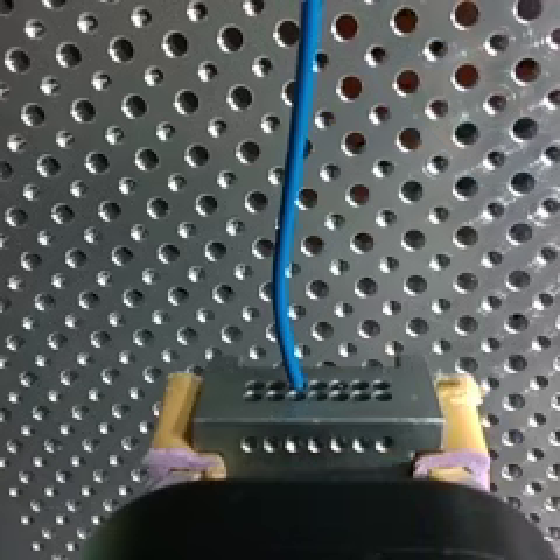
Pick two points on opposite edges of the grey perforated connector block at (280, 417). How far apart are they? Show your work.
Actual size ≈ 3.9 cm
Endpoints: (194, 417), (442, 417)
Apparent size = 442 - 194 = 248 px
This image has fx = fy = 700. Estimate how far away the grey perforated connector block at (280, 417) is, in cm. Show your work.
Distance from the camera = focal length × actual size / apparent size = 700 × 3.9 / 248 = 11.0 cm
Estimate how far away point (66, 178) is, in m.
0.277
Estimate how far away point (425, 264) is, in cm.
27.9
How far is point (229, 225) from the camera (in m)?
0.281
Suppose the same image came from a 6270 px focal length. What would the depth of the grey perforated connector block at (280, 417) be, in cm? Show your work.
Distance from the camera = focal length × actual size / apparent size = 6270 × 3.9 / 248 = 98.6 cm
